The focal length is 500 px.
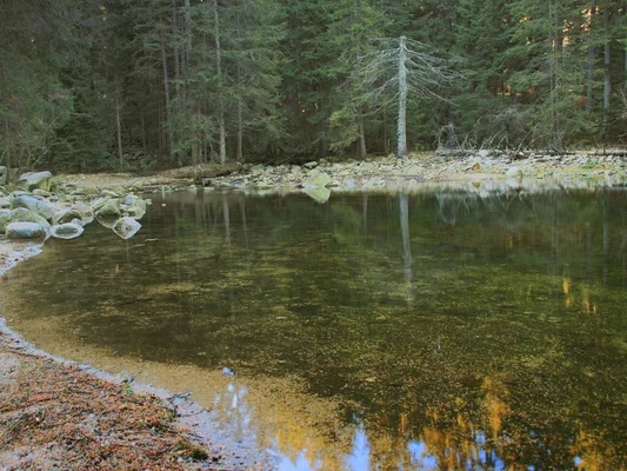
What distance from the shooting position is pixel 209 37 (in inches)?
1018

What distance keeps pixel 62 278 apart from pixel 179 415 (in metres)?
3.80

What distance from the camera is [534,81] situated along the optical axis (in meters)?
23.0

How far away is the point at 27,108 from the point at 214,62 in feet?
38.9

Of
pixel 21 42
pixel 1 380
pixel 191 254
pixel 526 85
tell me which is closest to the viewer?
pixel 1 380

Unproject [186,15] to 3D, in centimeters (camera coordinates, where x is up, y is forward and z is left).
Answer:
(1080, 2433, 626)

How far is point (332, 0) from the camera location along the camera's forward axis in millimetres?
26545

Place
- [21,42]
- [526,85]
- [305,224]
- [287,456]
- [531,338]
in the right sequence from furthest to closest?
1. [526,85]
2. [21,42]
3. [305,224]
4. [531,338]
5. [287,456]

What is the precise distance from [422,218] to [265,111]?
2162 cm

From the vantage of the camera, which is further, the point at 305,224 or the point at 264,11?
the point at 264,11

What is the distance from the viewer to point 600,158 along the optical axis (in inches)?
782

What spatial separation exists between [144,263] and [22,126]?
39.1ft

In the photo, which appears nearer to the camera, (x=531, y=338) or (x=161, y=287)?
(x=531, y=338)

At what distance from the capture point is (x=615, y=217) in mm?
8763

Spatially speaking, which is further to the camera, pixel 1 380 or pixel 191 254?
pixel 191 254

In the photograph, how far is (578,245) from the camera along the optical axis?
6600mm

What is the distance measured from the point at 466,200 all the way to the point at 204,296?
9.41 meters

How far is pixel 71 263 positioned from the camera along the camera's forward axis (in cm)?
647

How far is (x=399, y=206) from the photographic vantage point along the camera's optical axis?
12.0m

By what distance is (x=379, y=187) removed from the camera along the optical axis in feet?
60.0

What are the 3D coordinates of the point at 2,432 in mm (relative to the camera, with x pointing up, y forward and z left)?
(-836, 2080, 1318)

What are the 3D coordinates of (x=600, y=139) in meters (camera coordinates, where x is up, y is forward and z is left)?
(4.52, 23.74, -13.52)

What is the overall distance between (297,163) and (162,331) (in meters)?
25.8
